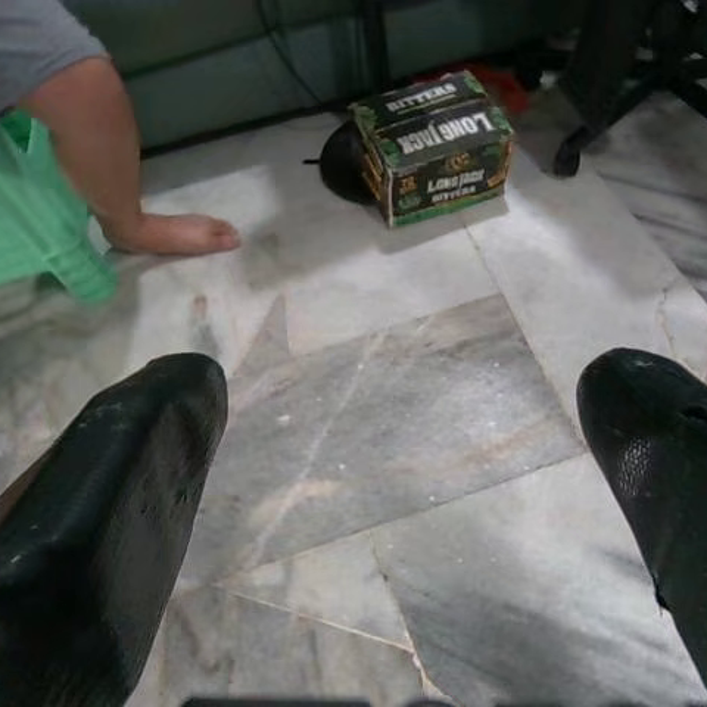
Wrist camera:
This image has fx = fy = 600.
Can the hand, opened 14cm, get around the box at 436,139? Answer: No
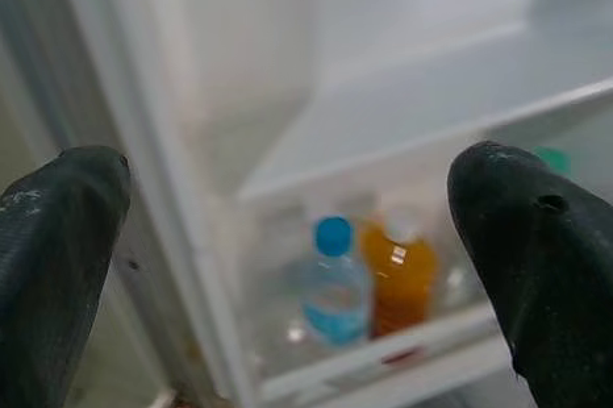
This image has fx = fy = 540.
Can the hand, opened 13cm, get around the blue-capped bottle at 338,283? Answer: Yes
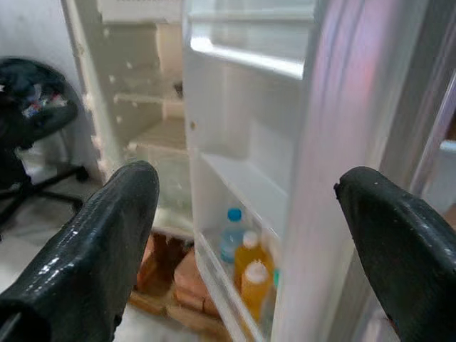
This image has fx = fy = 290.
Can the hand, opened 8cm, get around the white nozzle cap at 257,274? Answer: Yes
